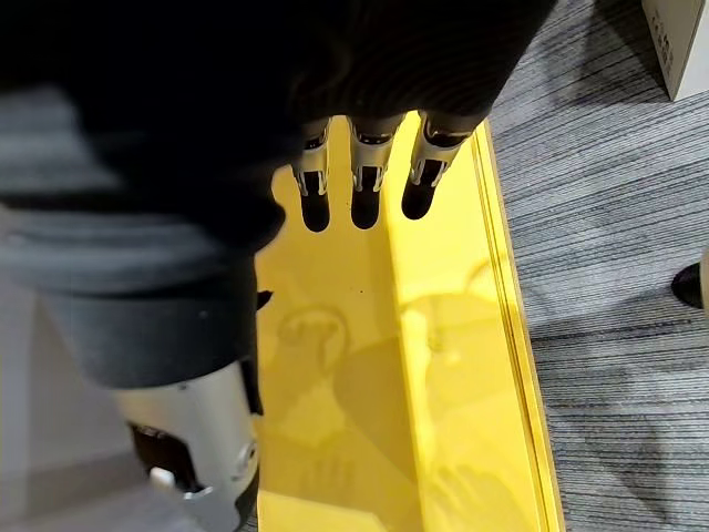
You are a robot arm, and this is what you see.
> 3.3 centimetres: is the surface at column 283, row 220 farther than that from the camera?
Yes
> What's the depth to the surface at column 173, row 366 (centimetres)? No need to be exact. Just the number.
6
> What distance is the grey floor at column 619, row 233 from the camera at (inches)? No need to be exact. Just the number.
20
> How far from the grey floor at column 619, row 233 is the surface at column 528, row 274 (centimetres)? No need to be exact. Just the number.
14
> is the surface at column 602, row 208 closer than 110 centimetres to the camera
Yes
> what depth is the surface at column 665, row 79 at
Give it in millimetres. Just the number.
472
